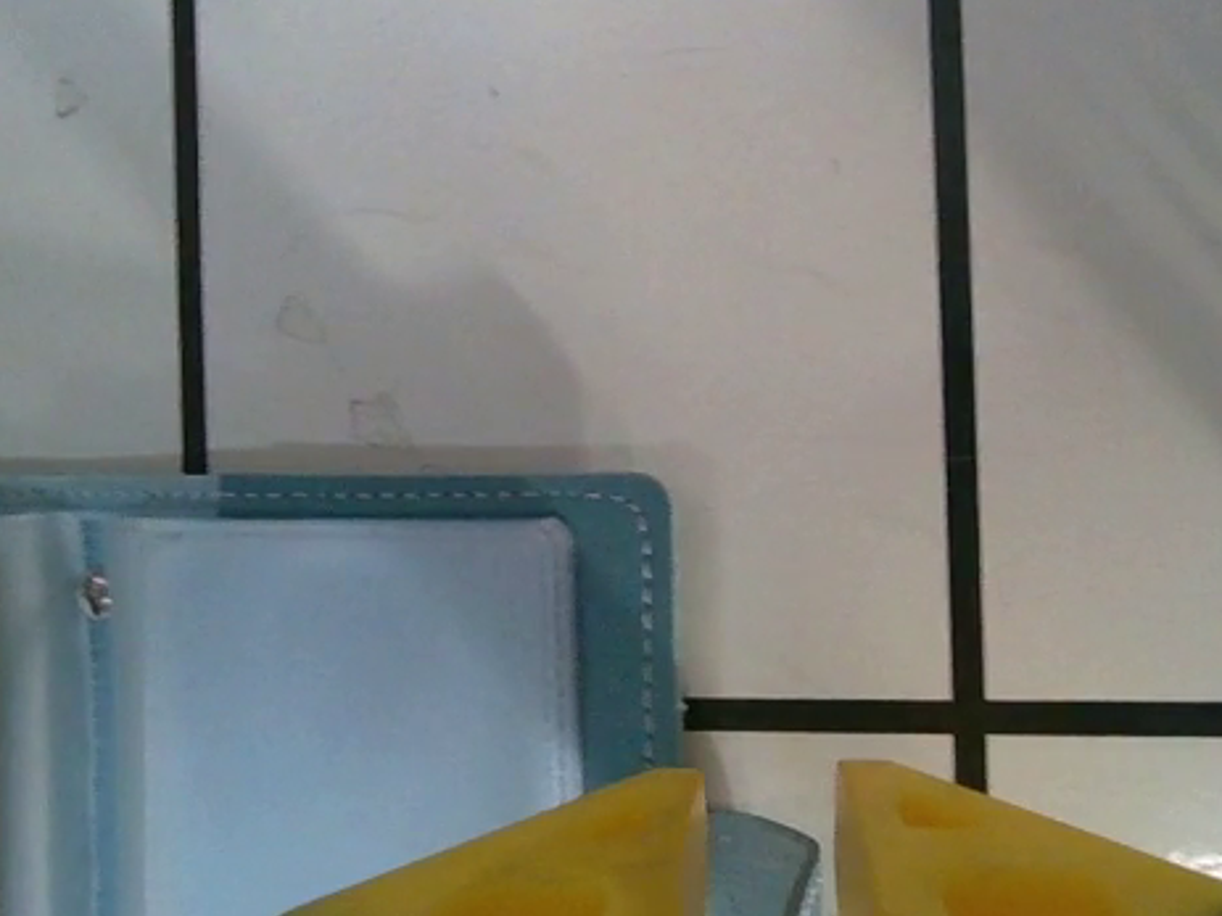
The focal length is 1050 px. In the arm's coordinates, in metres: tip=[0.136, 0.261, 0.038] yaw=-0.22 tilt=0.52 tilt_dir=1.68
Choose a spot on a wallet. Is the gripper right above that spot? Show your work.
Wallet: at (267, 687)
Where the gripper would land: (815, 739)
Error right in the picture ≈ -0.065 m
Error up in the picture ≈ 0.007 m
Picture right, in the arm's axes = (cos(yaw), sin(yaw)) = (cos(-0.22), sin(-0.22)) = (0.976, -0.218)
Picture up, in the arm's axes = (-sin(yaw), cos(yaw)) = (0.218, 0.976)
Move = error right × picture right + error up × picture up = -0.065 × (0.976, -0.218) + 0.007 × (0.218, 0.976) = (-0.062, 0.021) m
New position = tip + move = (0.136, 0.261) + (-0.062, 0.021) = (0.074, 0.282) m
Distance to move = √((-0.062)² + 0.021²) = 0.065 m
Lined up (within 0.02 m)? 0.065 ≥ 0.02, so no
